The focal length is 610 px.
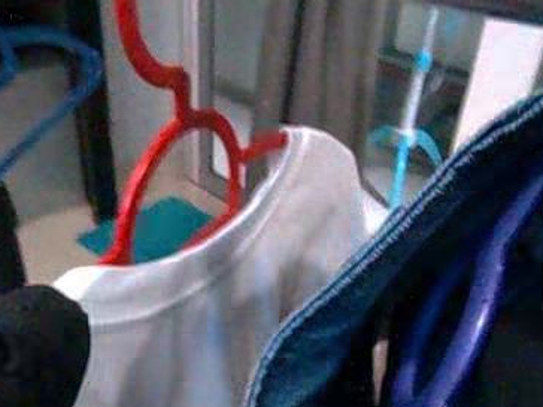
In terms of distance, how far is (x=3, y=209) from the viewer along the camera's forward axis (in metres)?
0.38

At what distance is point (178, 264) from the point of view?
199 mm

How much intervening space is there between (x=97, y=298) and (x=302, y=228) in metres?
0.13

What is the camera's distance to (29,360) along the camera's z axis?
2.98 inches

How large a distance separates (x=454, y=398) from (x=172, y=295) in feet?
0.36

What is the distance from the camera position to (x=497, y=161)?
0.324 ft

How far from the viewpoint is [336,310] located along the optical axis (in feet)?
0.36

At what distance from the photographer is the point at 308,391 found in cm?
10.5

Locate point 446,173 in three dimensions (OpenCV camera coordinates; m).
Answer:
(0.028, -0.005, 0.098)

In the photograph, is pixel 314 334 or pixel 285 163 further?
pixel 285 163

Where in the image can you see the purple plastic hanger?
(472, 351)

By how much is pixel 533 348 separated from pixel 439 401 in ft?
0.06

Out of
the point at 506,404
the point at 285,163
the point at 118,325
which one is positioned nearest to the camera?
the point at 506,404

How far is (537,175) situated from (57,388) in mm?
82

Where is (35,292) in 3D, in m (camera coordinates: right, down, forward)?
(-0.036, 0.014, 0.089)

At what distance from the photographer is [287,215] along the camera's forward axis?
0.875 feet

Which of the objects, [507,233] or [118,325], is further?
[118,325]

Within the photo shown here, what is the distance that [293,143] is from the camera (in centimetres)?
27.9
